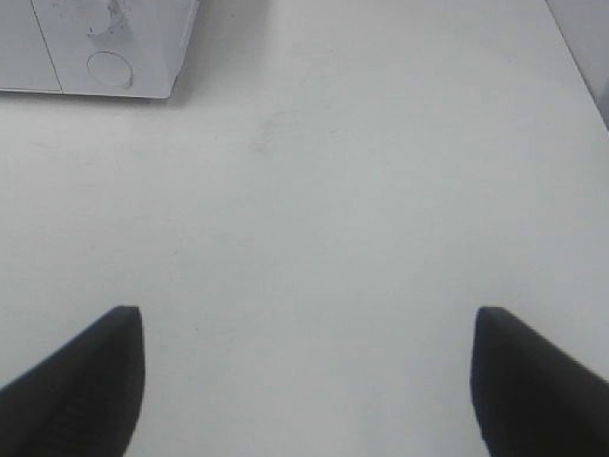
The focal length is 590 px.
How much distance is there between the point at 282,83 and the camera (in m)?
0.557

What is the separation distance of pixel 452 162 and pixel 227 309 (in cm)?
23.3

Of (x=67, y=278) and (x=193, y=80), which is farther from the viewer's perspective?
(x=193, y=80)

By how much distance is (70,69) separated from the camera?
488mm

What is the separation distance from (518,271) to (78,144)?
366mm

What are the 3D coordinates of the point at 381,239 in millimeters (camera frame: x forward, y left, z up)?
(441, -58, -8)

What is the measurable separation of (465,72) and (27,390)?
1.856 feet

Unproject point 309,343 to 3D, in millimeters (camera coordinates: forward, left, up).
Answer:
(385, -3, -75)

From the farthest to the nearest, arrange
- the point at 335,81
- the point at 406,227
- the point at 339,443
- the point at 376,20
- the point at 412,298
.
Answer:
the point at 376,20, the point at 335,81, the point at 406,227, the point at 412,298, the point at 339,443

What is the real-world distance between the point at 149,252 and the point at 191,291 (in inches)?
1.86

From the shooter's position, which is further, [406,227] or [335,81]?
[335,81]

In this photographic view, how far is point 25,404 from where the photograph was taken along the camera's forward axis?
0.267 ft

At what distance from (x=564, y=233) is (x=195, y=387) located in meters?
0.296

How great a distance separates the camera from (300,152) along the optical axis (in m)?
0.498

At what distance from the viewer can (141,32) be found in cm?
45.6

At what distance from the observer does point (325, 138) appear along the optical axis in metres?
0.511

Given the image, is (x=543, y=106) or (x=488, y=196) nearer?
(x=488, y=196)

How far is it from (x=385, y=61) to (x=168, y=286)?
1.074ft

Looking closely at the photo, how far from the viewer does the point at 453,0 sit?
2.196ft

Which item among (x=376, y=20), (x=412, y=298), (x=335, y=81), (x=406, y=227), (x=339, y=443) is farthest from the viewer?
(x=376, y=20)

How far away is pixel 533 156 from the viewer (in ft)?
1.664

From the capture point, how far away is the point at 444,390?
36.8cm

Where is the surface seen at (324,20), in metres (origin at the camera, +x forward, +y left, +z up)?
(0.631, -0.022, 0.228)
